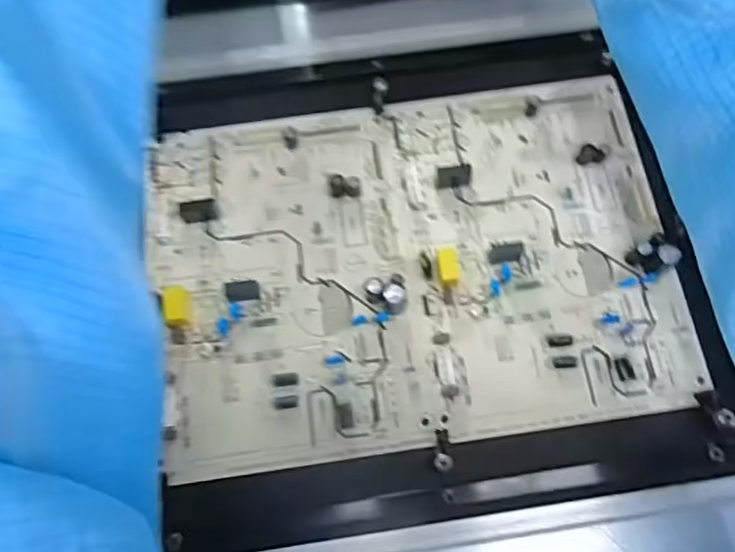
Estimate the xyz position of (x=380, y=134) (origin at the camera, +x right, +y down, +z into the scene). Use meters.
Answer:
(0.008, -0.086, 0.372)

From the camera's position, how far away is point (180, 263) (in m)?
0.348

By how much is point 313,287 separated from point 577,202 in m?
0.159

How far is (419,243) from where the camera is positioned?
0.349 m

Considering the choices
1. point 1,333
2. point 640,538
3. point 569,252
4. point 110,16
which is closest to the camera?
point 1,333

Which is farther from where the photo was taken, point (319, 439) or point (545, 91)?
point (545, 91)

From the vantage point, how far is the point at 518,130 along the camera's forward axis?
0.369 metres

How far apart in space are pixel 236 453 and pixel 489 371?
0.137m

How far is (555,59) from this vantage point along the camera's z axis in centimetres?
38.0

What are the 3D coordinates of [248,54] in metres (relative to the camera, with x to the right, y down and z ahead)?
(-0.075, -0.139, 0.386)

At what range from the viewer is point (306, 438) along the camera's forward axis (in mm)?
319

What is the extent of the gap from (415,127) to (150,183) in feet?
0.530

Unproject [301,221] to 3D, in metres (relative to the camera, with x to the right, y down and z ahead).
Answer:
(-0.038, -0.032, 0.356)

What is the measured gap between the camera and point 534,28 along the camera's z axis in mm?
383

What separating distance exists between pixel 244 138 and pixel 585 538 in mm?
283

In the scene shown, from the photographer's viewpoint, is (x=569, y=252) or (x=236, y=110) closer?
(x=569, y=252)

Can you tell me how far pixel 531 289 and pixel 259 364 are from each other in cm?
15.3

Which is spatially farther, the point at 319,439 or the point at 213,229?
the point at 213,229

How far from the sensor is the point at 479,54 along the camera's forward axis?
0.398 meters

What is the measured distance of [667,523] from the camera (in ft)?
0.957

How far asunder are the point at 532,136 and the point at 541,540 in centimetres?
22.4

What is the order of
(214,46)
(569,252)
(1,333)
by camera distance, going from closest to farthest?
(1,333), (569,252), (214,46)

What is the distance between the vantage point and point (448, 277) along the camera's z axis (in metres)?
0.331
